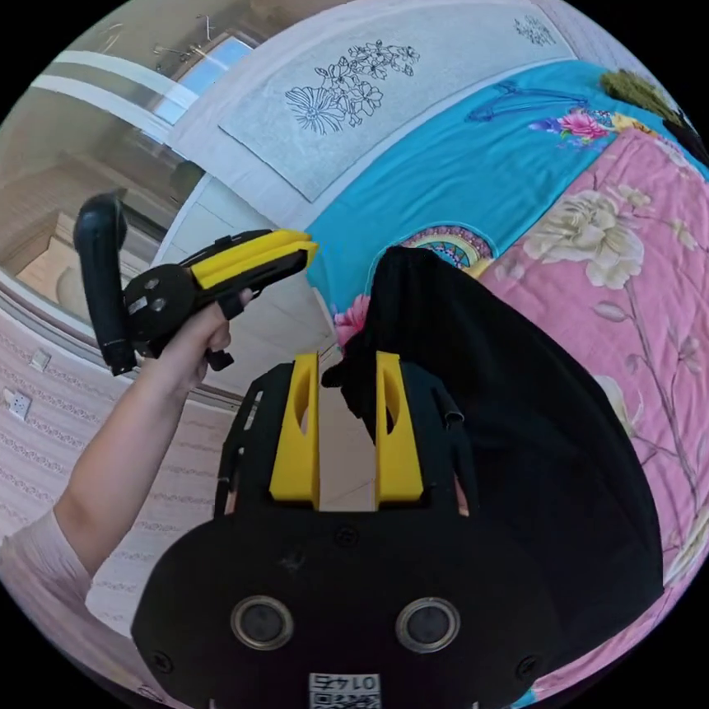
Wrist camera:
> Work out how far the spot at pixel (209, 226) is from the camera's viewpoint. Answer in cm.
70.1 cm or so.
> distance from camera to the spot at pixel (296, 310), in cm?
Its depth is about 116.0 cm.
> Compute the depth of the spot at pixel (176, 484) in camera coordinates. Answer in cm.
Close to 82.0 cm.
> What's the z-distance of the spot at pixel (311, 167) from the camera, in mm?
Roughly 595 mm.
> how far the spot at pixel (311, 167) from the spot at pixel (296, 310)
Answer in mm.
Just about 699 mm.
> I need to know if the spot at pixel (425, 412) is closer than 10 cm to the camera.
Yes
